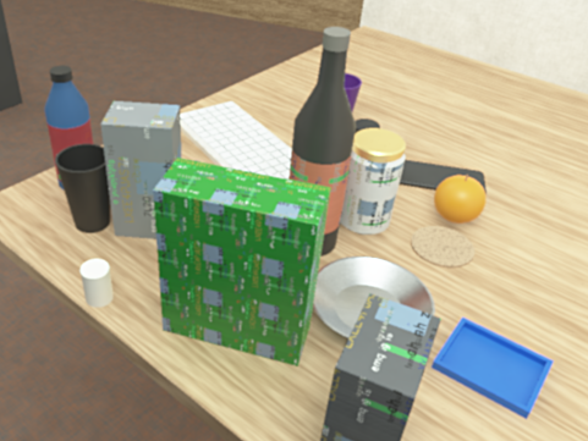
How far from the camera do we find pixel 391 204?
86.2 cm

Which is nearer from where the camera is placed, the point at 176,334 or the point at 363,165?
the point at 176,334

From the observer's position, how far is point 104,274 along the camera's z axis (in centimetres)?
69.8

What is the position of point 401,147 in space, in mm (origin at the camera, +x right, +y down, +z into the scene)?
(141, -97, 816)

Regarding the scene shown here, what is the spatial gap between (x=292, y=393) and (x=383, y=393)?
183mm

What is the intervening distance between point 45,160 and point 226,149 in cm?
143.0

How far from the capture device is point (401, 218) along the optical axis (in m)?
0.924

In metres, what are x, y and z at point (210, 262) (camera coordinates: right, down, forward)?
(-0.086, 0.043, 0.618)

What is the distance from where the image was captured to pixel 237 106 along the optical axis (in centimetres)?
113.7

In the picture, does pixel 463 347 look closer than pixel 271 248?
No

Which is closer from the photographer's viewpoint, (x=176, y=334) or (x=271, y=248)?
(x=271, y=248)

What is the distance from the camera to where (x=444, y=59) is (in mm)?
1424

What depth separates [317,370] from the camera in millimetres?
681

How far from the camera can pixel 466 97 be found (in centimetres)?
127.2

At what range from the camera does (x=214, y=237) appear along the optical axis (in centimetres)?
59.7

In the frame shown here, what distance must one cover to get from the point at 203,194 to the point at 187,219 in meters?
0.032

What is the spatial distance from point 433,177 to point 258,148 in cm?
28.9
